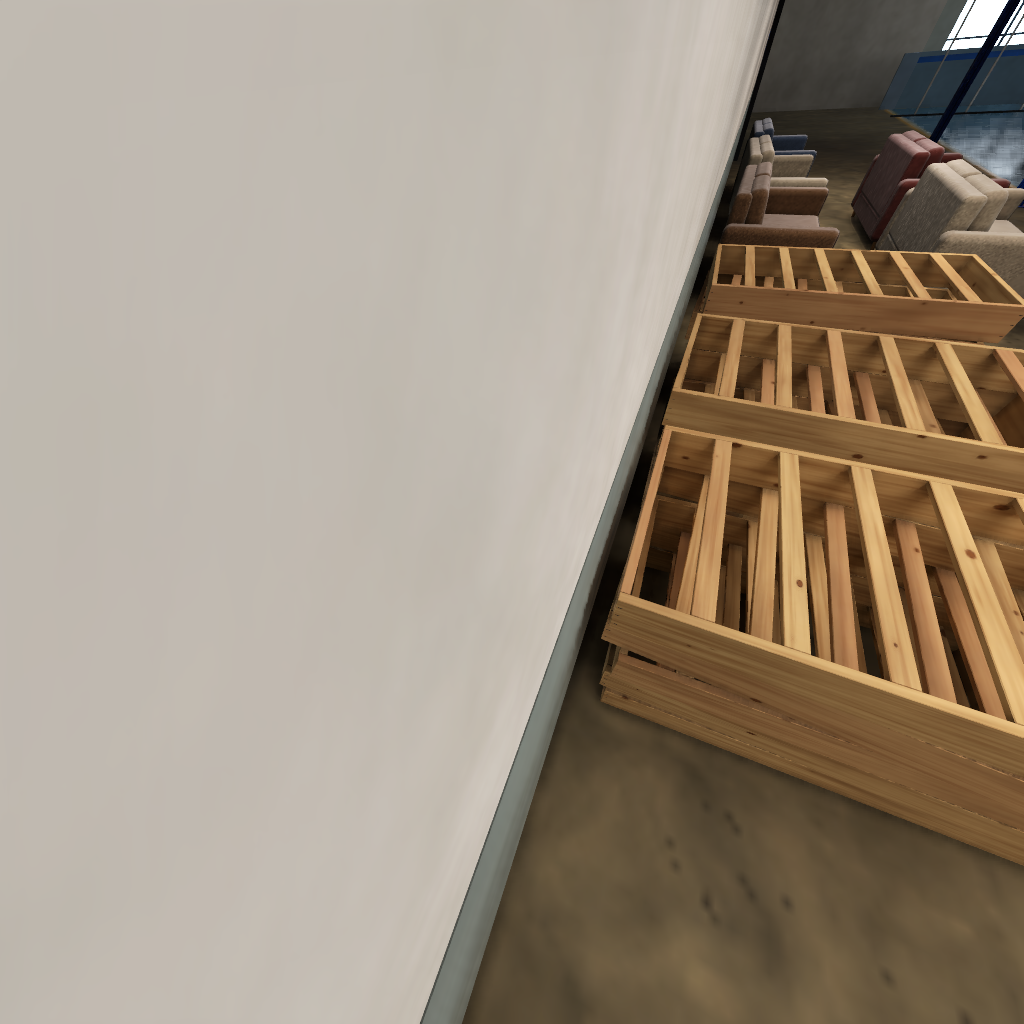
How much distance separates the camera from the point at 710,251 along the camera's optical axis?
454.0 cm

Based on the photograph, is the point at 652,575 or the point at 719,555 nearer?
the point at 719,555

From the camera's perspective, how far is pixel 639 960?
1034 millimetres

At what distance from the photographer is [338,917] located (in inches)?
4.38

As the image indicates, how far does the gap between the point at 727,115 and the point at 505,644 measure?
4.525 ft

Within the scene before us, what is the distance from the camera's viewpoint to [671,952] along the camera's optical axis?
104.0 centimetres

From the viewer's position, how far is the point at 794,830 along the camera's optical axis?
1184 millimetres

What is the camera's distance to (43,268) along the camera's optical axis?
29mm

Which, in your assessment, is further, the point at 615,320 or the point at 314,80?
the point at 615,320

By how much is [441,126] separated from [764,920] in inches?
69.53

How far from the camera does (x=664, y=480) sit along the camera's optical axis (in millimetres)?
1442

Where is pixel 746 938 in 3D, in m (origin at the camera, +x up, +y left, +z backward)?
(-1.212, -0.667, -1.047)

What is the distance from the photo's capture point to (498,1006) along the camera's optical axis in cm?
99.9

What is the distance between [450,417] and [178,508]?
0.196 ft

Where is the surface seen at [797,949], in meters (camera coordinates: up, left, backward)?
(-1.222, -0.797, -1.029)

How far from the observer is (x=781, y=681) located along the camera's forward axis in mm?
844

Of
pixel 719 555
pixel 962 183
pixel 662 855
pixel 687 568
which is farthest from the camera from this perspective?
pixel 962 183

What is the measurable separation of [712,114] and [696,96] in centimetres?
30.2

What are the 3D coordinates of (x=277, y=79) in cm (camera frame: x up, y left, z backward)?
(4.7, 2.6, -4.0)

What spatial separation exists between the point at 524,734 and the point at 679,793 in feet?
3.950

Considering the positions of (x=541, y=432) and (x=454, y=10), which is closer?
(x=454, y=10)

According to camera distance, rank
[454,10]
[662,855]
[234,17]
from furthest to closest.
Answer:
[662,855] > [454,10] > [234,17]

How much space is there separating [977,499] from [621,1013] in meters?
1.696
